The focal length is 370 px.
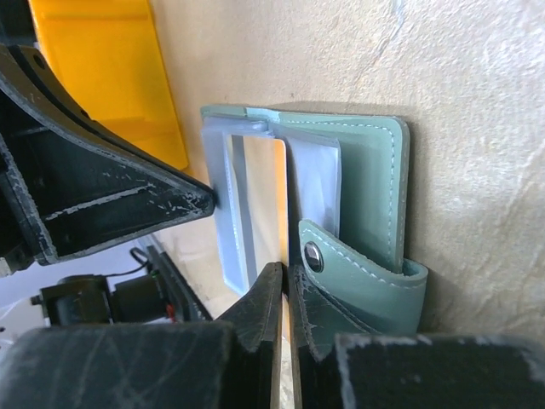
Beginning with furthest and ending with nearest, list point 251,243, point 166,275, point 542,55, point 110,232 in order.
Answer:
point 166,275
point 110,232
point 251,243
point 542,55

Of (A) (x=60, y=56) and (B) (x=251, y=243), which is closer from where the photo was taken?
(B) (x=251, y=243)

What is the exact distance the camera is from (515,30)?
6.8 cm

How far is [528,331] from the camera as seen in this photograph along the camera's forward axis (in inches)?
3.11

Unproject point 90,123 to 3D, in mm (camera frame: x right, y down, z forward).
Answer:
(-94, -42, 196)

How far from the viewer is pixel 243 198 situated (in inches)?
6.84

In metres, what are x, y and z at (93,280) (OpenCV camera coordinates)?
(-0.219, 0.093, 0.461)

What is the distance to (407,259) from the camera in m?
0.104

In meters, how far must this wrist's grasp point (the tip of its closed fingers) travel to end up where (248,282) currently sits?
0.046

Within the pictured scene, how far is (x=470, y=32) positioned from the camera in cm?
7.6

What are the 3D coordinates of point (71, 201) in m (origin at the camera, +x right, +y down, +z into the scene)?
(-0.098, -0.001, 0.185)

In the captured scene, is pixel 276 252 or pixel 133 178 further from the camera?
pixel 133 178

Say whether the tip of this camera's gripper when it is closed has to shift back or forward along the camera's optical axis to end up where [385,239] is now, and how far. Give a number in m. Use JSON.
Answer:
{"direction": "back", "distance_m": 0.044}

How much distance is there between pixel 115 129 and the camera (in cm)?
26.5

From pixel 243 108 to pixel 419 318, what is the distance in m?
0.121

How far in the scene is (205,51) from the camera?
212 mm

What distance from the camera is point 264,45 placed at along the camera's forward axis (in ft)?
0.504

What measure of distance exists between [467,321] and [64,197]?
0.592ft

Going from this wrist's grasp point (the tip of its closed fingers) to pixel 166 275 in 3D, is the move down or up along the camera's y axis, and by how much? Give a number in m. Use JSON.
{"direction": "down", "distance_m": 0.065}

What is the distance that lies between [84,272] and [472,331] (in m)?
0.782

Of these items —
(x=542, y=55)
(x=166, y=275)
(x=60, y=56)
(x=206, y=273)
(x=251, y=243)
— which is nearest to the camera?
(x=542, y=55)

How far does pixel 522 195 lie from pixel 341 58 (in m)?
0.066

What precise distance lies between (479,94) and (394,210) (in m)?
0.035

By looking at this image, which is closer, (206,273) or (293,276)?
(293,276)

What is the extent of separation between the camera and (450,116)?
3.33 inches

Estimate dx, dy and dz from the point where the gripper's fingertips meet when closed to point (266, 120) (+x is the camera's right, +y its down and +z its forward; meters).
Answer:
(-0.008, -0.063, 0.008)

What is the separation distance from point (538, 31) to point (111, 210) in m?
0.185
